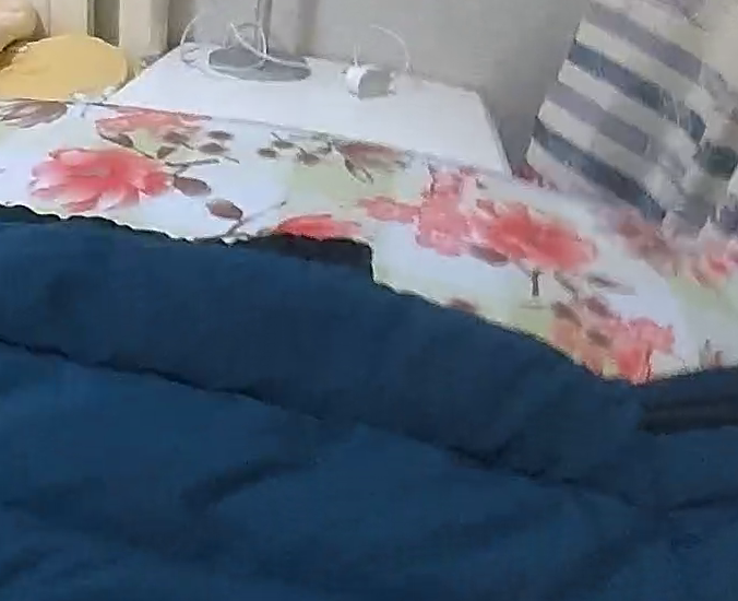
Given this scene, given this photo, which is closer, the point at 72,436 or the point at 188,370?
the point at 72,436

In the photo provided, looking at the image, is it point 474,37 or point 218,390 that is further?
point 474,37

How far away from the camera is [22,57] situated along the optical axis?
89.1 centimetres

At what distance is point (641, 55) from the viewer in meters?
0.746

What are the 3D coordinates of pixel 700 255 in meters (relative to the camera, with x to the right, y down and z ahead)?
(0.236, -0.043, 0.439)

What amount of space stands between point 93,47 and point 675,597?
105.6cm

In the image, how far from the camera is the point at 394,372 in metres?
0.160

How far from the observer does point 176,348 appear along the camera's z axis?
15.0 cm

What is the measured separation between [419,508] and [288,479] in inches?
1.08

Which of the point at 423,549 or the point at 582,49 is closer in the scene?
the point at 423,549

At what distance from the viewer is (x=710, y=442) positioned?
0.177 m

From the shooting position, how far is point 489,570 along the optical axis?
124 mm

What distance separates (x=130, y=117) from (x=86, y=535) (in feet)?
1.117

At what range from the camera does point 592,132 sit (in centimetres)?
80.0

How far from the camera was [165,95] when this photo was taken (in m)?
0.840

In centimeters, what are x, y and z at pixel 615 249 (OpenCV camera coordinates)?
(15.1, -3.6, 39.4)

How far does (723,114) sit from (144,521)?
698 mm

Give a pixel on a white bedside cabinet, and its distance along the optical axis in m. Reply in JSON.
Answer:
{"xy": [322, 101], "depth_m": 0.902}
